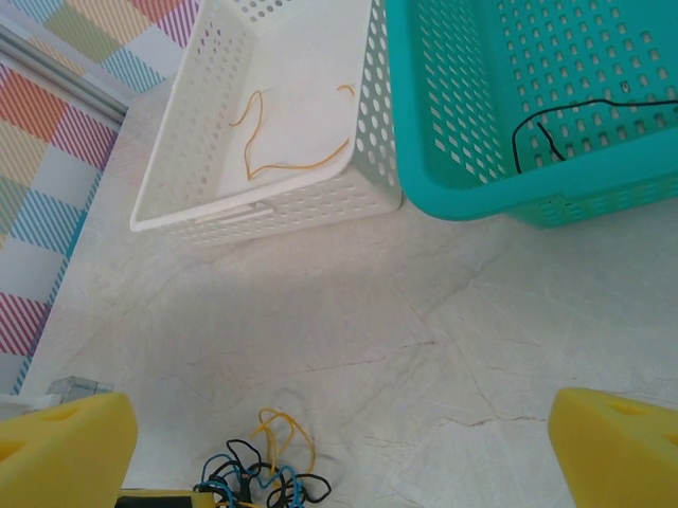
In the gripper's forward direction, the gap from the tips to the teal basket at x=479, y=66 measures 25.3 cm.
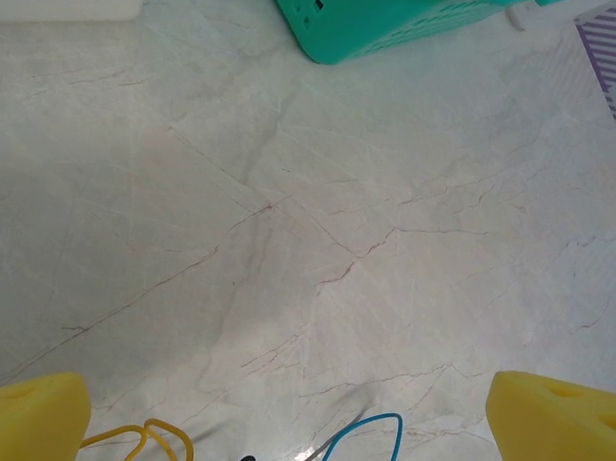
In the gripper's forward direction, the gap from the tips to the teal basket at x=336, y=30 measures 15.6 cm.
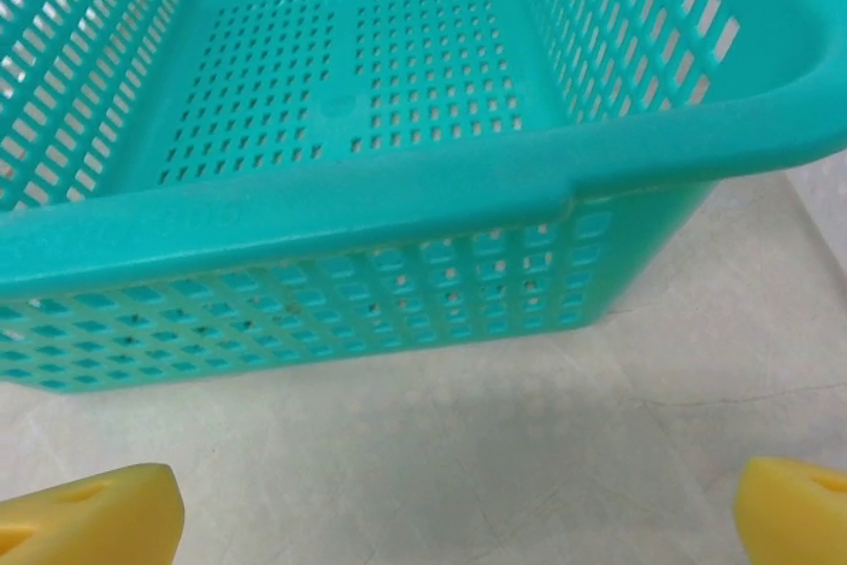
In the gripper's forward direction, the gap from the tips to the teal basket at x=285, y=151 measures 18.2 cm.
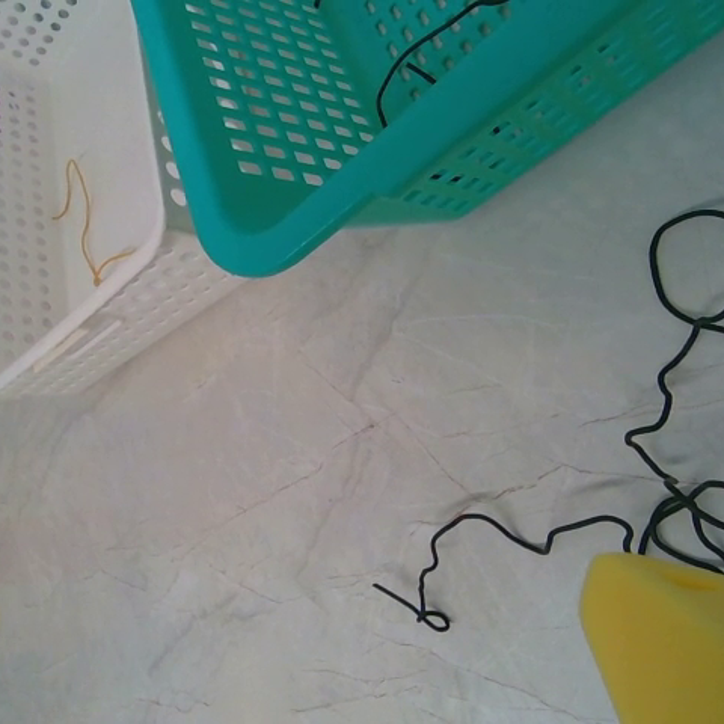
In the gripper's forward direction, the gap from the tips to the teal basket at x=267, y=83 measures 19.1 cm.
